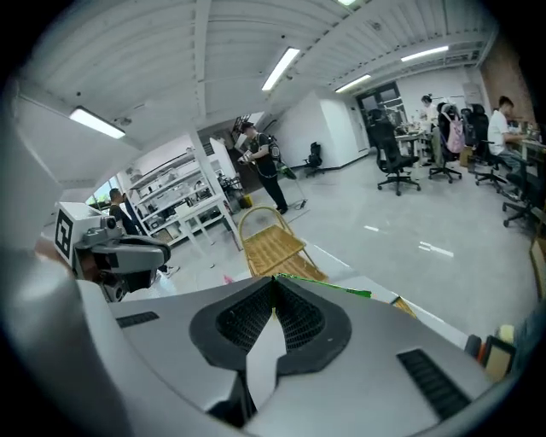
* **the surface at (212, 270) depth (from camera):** 143 centimeters
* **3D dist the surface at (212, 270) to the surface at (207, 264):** 13 centimeters
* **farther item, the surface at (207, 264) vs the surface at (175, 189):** the surface at (175, 189)
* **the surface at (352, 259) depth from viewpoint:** 93 centimeters
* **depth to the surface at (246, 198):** 350 centimeters
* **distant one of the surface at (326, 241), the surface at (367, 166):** the surface at (367, 166)
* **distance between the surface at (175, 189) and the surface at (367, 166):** 505 centimeters
